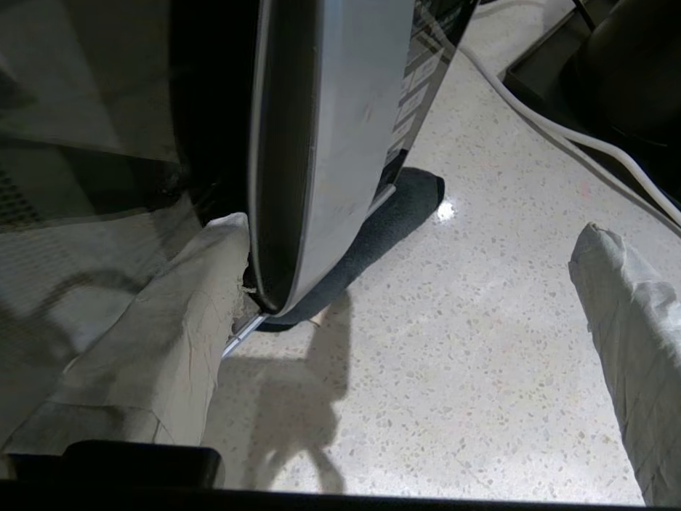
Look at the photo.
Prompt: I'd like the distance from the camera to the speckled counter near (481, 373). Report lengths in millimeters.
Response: The speckled counter near (481, 373) appears at a camera distance of 293 millimeters.

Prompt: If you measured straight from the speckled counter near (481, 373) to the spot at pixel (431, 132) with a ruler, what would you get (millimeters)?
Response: The speckled counter near (481, 373) and the spot at pixel (431, 132) sit about 193 millimeters from each other.

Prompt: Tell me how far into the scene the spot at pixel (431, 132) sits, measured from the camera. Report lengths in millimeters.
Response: Looking through the camera, the spot at pixel (431, 132) is about 373 millimeters away.

